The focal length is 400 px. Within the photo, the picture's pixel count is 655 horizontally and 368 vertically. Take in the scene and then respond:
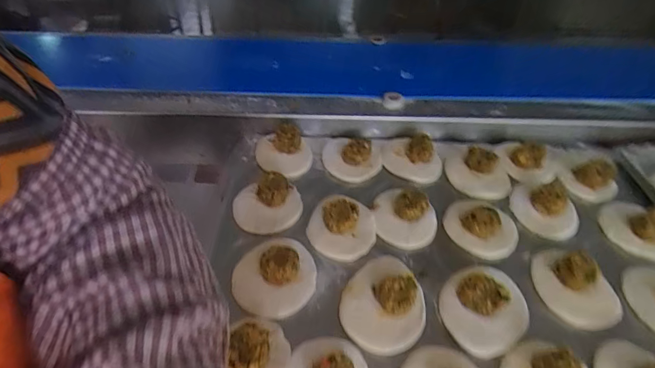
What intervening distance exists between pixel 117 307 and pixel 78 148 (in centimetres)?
8.9

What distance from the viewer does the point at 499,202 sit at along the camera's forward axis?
54.5 cm

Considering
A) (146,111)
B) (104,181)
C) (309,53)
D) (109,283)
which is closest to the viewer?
(109,283)

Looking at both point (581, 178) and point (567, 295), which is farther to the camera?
point (581, 178)

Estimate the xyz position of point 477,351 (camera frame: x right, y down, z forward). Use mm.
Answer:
(145, 162, 384)

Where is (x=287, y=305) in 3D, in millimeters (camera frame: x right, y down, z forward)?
(-40, 122, 400)

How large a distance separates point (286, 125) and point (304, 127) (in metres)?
0.05

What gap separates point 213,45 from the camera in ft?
2.44

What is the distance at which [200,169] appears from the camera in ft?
2.18

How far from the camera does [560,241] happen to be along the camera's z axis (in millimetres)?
496

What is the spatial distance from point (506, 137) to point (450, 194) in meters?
0.18

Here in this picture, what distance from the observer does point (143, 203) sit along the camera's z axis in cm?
23.7

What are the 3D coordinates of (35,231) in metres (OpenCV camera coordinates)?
(-0.147, 0.024, 0.199)

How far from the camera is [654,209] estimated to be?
1.632 feet

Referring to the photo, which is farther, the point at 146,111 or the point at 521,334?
the point at 146,111

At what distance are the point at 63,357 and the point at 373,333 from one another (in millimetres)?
268

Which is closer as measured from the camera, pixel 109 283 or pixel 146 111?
pixel 109 283

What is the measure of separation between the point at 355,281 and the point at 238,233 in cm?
15.3

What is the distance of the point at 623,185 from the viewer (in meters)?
0.59

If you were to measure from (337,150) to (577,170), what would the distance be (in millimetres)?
356

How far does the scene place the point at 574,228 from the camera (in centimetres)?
50.5

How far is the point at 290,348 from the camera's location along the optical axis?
363mm

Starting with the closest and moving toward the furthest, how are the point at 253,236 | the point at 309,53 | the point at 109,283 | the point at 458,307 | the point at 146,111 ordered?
the point at 109,283, the point at 458,307, the point at 253,236, the point at 146,111, the point at 309,53
